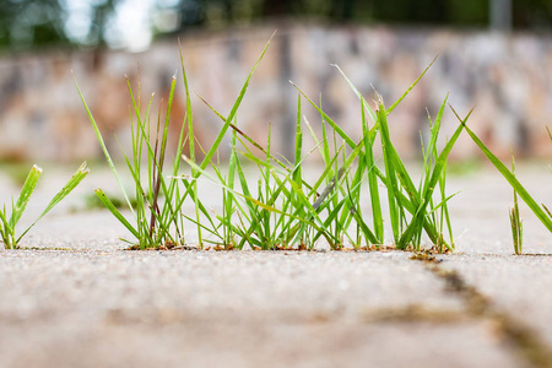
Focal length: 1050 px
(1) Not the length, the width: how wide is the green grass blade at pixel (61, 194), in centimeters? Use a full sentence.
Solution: The green grass blade at pixel (61, 194) has a width of 0.5 centimeters.
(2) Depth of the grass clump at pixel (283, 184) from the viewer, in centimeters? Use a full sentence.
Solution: Measured from the camera, the grass clump at pixel (283, 184) is 52.4 centimeters away.
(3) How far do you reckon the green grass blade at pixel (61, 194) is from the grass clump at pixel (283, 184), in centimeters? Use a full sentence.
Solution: The segment joining the green grass blade at pixel (61, 194) and the grass clump at pixel (283, 184) has a length of 12.1 centimeters.
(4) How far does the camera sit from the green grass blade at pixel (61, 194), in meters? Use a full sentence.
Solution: Measured from the camera, the green grass blade at pixel (61, 194) is 0.555 meters away.
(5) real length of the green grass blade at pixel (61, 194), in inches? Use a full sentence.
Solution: The span of the green grass blade at pixel (61, 194) along its longest direction is 2.1 inches.
